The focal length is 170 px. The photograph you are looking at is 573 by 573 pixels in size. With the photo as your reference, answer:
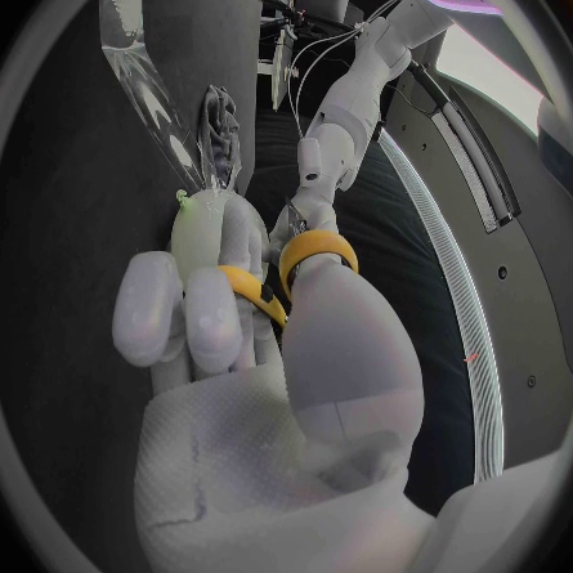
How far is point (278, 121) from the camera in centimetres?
189.2

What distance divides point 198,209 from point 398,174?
244.5 centimetres

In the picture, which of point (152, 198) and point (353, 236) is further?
point (353, 236)

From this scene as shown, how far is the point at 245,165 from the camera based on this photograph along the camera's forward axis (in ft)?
1.93

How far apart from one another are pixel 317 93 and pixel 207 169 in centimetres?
255.7

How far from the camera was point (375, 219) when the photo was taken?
4.183ft

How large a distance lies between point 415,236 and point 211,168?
65.59 inches

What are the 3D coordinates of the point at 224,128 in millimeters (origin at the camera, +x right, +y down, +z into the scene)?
(-139, -284, 314)

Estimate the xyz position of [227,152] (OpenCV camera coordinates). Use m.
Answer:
(-0.143, -0.259, 0.359)

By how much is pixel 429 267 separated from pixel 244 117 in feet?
5.11

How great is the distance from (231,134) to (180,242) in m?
0.33

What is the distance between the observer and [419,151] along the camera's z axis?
1396 mm

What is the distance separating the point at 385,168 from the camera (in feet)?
5.89

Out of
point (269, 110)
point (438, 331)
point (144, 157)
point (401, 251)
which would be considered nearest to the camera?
point (144, 157)

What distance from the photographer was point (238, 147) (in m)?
0.47

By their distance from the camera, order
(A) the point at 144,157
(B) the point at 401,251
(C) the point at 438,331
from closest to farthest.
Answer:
(A) the point at 144,157 < (C) the point at 438,331 < (B) the point at 401,251

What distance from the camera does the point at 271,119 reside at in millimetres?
1917

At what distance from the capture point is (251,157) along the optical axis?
2.155 feet

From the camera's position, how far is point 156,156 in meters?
0.17

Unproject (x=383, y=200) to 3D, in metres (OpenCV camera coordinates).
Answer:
(0.922, -0.654, 1.431)

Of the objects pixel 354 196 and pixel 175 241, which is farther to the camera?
pixel 354 196

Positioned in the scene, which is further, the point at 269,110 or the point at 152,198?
the point at 269,110

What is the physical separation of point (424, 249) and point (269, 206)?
1362 millimetres
